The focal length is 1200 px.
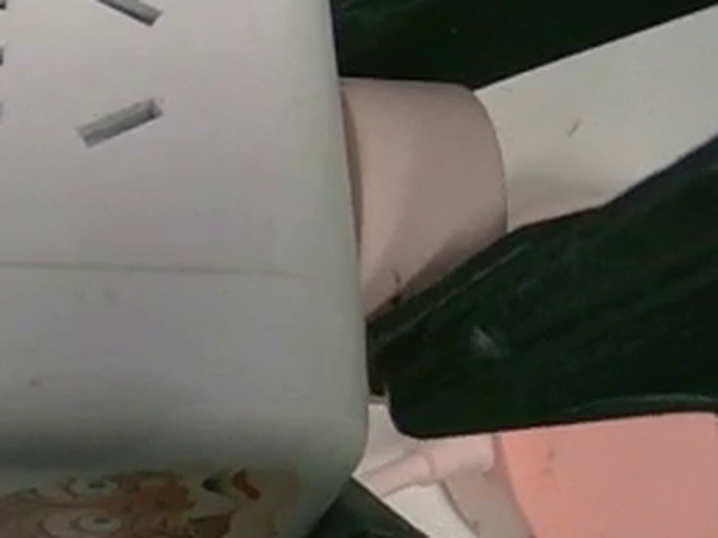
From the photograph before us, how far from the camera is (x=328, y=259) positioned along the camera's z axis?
101mm

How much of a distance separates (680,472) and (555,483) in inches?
1.54

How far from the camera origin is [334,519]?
116 mm

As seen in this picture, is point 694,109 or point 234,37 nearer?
point 234,37

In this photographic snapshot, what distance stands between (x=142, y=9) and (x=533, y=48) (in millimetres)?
52

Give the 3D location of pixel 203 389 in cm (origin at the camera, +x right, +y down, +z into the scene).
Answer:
(-1.2, 0.9, 9.3)

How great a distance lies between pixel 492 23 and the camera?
136mm

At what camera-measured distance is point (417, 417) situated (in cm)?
12.1

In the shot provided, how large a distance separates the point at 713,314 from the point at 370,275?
0.03m

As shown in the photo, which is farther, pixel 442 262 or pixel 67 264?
pixel 442 262

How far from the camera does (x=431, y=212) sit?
0.396 ft

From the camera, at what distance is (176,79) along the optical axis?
4.06 inches

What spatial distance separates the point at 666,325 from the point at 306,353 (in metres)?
0.03

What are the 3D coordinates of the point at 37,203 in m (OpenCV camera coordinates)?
(-0.026, -0.005, 0.095)

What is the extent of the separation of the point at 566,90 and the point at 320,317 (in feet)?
0.86

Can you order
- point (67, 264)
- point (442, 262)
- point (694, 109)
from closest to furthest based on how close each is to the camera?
point (67, 264) → point (442, 262) → point (694, 109)

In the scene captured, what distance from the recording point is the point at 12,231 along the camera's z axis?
0.09 m

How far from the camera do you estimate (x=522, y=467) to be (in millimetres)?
299

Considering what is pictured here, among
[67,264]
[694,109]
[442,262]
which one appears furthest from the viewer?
[694,109]

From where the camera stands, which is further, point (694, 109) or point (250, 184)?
point (694, 109)

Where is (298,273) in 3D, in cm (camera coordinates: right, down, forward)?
(-0.5, 0.0, 9.9)

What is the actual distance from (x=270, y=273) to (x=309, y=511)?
0.02 meters

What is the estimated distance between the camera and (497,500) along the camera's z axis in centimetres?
30.3
